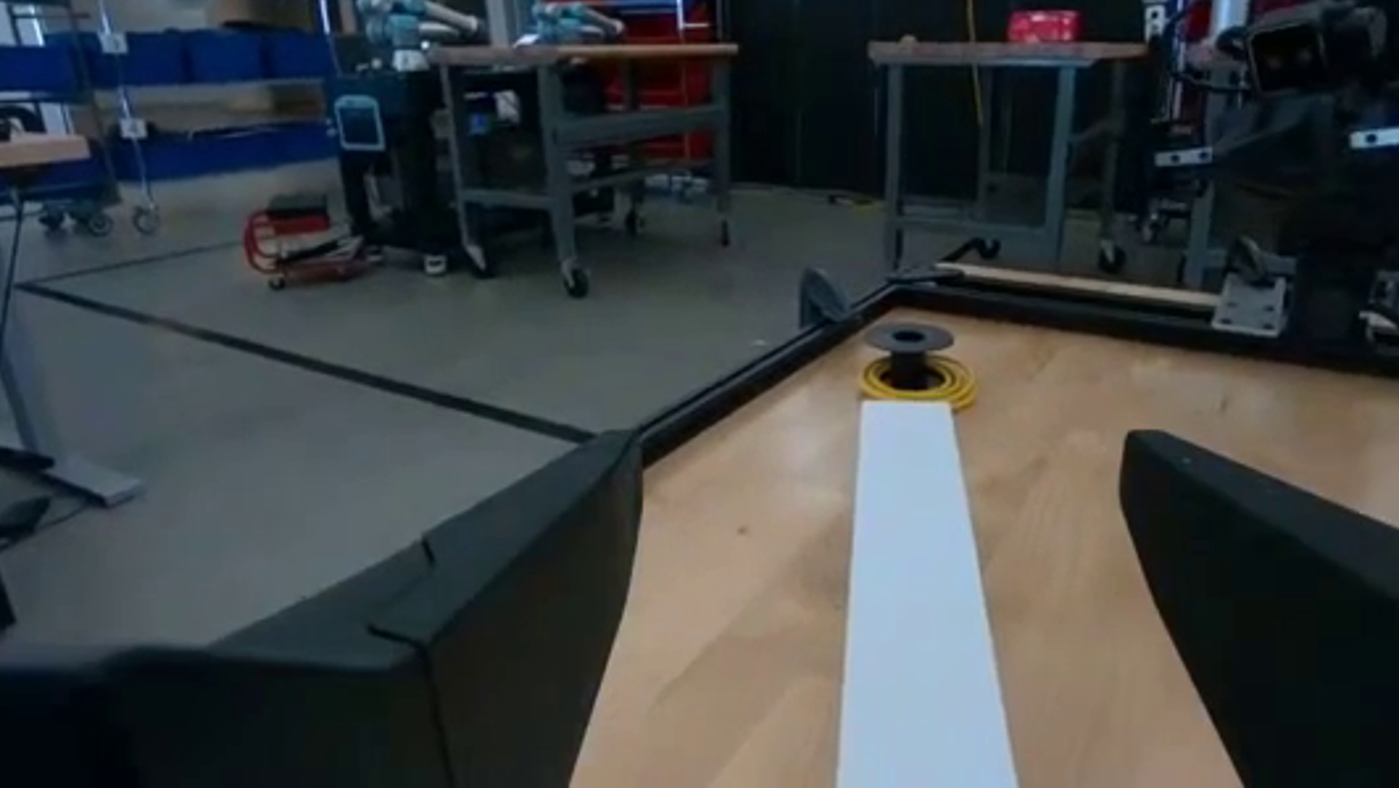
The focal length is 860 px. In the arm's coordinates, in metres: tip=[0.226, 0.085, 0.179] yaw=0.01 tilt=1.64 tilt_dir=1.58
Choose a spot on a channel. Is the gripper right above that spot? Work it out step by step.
Channel: pixel (915, 591)
Where the gripper would land: below the image
Error right in the image ≈ 0.024 m
Error up in the image ≈ 0.149 m
Image right, in the arm's axes = (cos(yaw), sin(yaw)) = (cos(0.01), sin(0.01)) = (1.000, 0.010)
Image up, in the arm's axes = (-sin(yaw), cos(yaw)) = (-0.010, 1.000)
Move = error right × image right + error up × image up = 0.024 × (1.000, 0.010) + 0.149 × (-0.010, 1.000) = (0.023, 0.149) m
New position = tip + move = (0.226, 0.085) + (0.023, 0.149) = (0.249, 0.234) m
Distance to move = √(0.023² + 0.149²) = 0.151 m
Lined up (within 0.02 m)? 0.151 ≥ 0.02, so no
